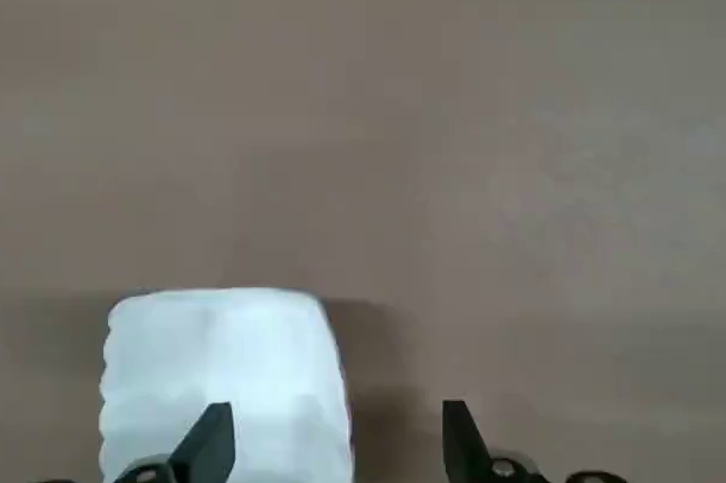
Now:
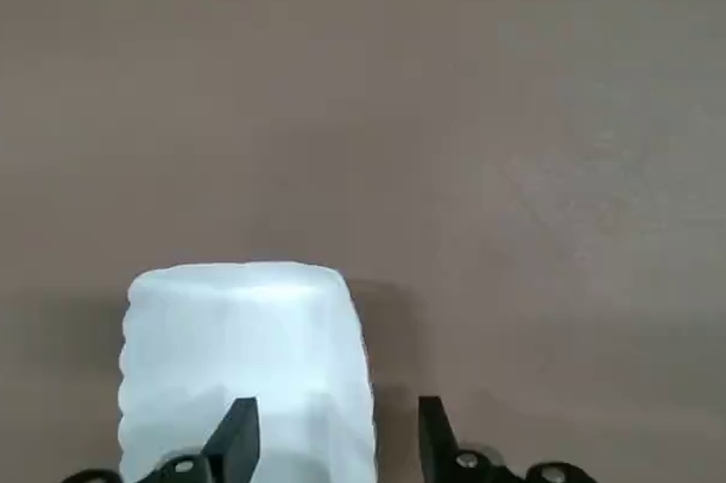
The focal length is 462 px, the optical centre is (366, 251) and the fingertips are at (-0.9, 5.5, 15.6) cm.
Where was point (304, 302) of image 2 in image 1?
[282, 322]
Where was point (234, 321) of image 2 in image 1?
[213, 336]
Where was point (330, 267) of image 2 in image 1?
[309, 291]
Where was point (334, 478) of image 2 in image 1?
[316, 479]
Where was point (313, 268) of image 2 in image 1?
[290, 294]
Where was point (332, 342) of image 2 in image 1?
[308, 356]
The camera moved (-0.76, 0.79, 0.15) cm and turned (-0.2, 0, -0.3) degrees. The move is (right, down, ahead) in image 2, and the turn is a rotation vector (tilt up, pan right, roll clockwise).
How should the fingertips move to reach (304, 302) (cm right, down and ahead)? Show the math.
Match in image 1: (282, 322)
Lens distortion: small
Corrected for the turn = (282, 322) rotated by (0.2, 0, 0.3) degrees = (282, 320)
Shift in x = 282 - 304 = -22 px
Pixels from centre = 282 - 366 = -84 px
Depth = (focal length * move right - pixels from centre * move ahead) / shift = (462 * (-0.76) - (-84) * 0.15) / (-22) = (-351.12 - (-12.6)) / (-22) = -338.52 / (-22) = 15.4 cm
Right of the camera = (x - centre x) * depth / focal length = (304 - 366) * 15.4 / 462 = -2.1 cm
Down from the camera = (y - centre y) * depth / focal length = (302 - 251) * 15.4 / 462 = 1.7 cm
Offset = (right, down, depth) - fingertips = (-2.1, 1.7, 15.4) - (-0.9, 5.5, 15.6) = (-1.2, -3.8, -0.2) cm
Between the fingers? no
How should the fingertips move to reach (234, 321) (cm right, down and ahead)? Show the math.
Match in image 1: (213, 336)
Lens distortion: small
Corrected for the turn = (213, 336) rotated by (0.2, 0, 0.3) degrees = (213, 334)
Shift in x = 213 - 234 = -21 px
Pixels from centre = 213 - 366 = -153 px
Depth = (focal length * move right - pixels from centre * move ahead) / shift = (462 * (-0.76) - (-153) * 0.15) / (-21) = (-351.12 - (-22.95)) / (-21) = -328.17 / (-21) = 15.6 cm
Right of the camera = (x - centre x) * depth / focal length = (234 - 366) * 15.6 / 462 = -4.5 cm
Down from the camera = (y - centre y) * depth / focal length = (321 - 251) * 15.6 / 462 = 2.4 cm
Offset = (right, down, depth) - fingertips = (-4.5, 2.4, 15.6) - (-0.9, 5.5, 15.6) = (-3.6, -3.1, 0.0) cm
Between the fingers? no
